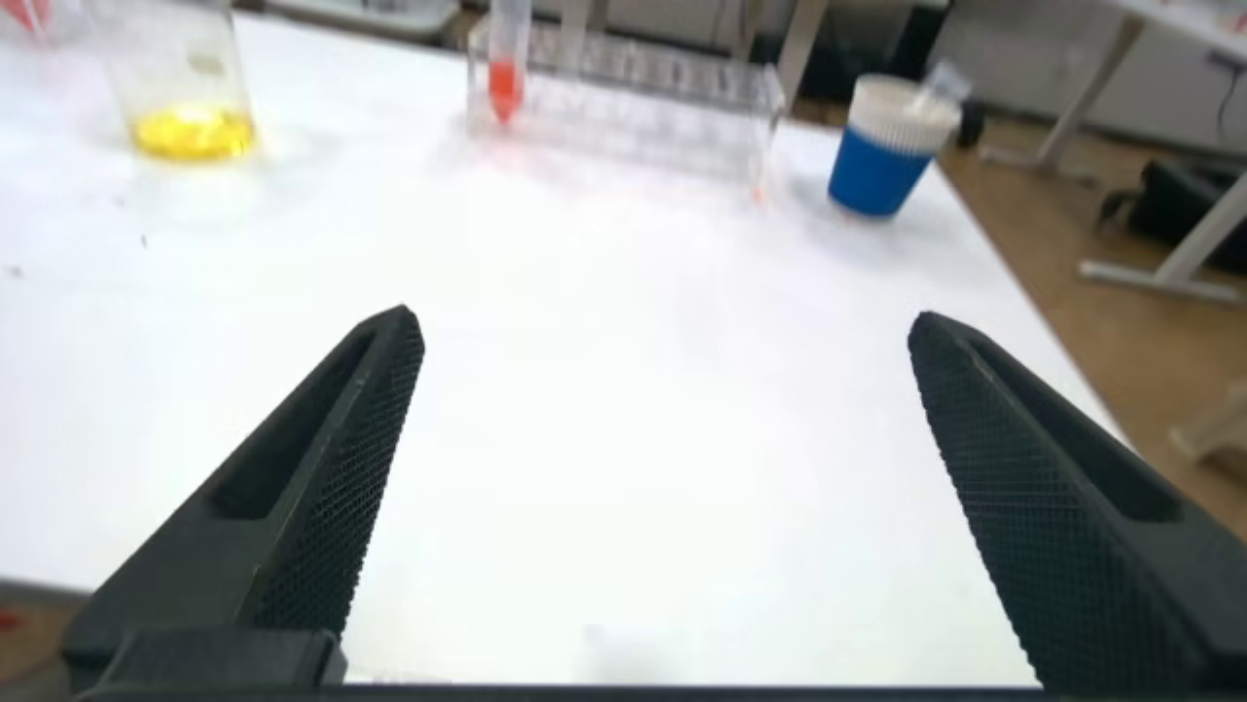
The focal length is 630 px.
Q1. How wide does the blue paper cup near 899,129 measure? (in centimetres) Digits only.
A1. 6.3

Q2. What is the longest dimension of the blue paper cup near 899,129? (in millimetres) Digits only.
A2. 106

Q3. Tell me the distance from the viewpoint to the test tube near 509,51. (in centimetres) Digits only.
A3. 46.4

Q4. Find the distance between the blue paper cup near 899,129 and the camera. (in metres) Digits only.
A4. 0.446

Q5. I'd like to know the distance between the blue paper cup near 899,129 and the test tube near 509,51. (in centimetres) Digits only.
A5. 28.7

